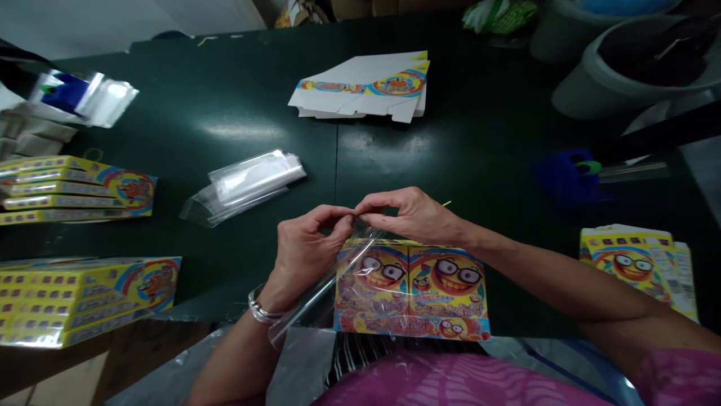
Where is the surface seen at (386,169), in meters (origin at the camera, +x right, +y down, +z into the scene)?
(0.072, -0.113, 0.449)

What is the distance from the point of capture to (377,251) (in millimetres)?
253

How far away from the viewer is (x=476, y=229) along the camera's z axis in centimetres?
17.1

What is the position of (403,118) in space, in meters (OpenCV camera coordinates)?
(0.115, -0.287, 0.450)

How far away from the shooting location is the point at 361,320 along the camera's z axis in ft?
0.785

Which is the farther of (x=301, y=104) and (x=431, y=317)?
(x=301, y=104)

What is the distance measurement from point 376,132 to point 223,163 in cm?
44.5

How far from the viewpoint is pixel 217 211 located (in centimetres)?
47.1

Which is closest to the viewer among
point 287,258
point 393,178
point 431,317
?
point 287,258

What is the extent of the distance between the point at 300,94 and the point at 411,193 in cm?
55.2

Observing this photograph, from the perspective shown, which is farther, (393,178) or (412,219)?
(393,178)

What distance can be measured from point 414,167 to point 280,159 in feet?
1.125

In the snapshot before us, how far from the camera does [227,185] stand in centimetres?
44.9

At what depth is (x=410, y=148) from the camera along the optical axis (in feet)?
1.508

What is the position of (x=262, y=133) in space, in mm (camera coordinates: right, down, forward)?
(-279, -269, 511)

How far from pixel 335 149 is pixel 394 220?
0.378m

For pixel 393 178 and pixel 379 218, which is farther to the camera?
pixel 393 178

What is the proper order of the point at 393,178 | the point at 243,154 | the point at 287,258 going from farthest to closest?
the point at 243,154 → the point at 393,178 → the point at 287,258

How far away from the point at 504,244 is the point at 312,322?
430 millimetres

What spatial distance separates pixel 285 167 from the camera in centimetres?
44.0

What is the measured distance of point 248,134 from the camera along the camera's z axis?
0.516 m

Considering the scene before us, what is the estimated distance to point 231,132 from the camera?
520 millimetres

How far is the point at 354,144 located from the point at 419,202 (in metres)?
0.377
